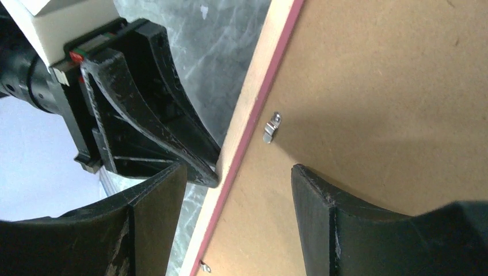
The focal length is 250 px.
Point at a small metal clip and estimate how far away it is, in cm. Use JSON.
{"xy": [271, 126], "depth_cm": 16.5}
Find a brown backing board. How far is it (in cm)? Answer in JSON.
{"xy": [378, 94], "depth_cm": 11.6}
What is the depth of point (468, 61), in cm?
9.3
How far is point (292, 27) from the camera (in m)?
0.140
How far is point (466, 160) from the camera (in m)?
0.098
